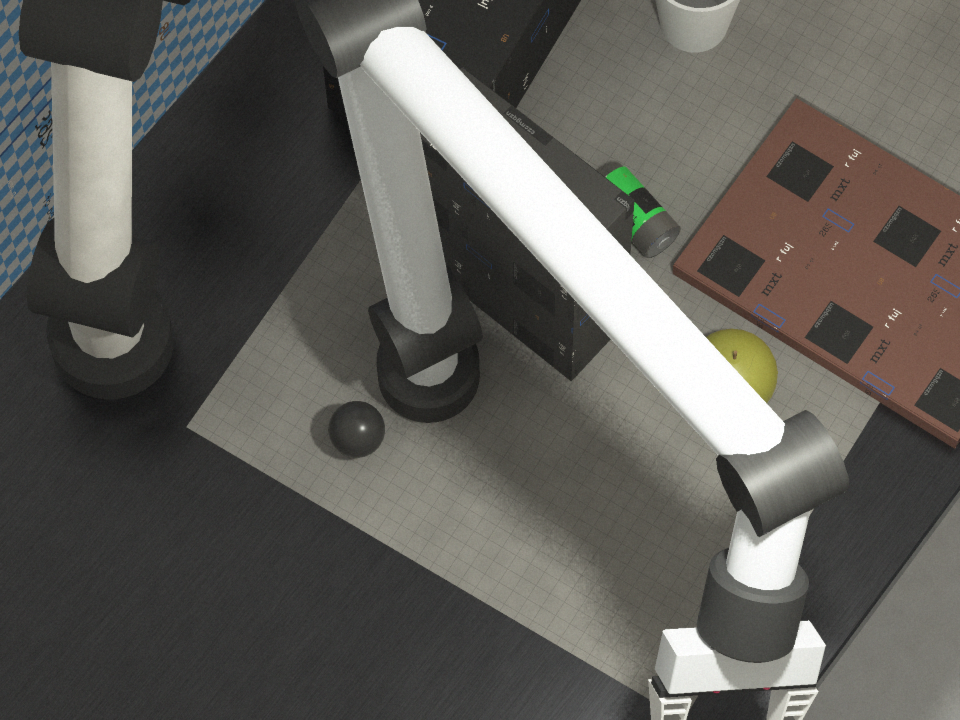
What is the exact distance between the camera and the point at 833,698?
290.7 centimetres

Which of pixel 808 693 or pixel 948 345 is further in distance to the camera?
pixel 948 345

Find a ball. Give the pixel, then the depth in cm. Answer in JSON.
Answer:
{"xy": [356, 429], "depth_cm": 222.4}

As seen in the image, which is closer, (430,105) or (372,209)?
(430,105)

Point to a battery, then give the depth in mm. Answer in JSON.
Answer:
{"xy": [647, 216], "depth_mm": 2291}

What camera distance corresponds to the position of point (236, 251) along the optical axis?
2.32m

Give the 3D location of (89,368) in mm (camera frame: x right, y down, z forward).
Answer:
(-273, 6, 2248)

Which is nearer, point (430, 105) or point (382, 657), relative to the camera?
point (430, 105)

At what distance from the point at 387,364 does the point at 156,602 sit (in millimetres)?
230

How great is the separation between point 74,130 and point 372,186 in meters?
0.20

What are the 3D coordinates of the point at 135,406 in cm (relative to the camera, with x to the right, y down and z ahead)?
(-24.4, 3.3, 227.5)

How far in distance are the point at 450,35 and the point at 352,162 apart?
0.13 m

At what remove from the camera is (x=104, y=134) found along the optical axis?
6.745 ft

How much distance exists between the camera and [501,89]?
2293 millimetres

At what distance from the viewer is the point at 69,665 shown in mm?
2200

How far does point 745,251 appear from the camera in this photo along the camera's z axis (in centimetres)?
229.9

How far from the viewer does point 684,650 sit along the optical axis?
1.95 metres

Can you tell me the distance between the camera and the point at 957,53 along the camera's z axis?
237.7cm

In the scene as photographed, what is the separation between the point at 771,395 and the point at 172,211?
0.46 meters
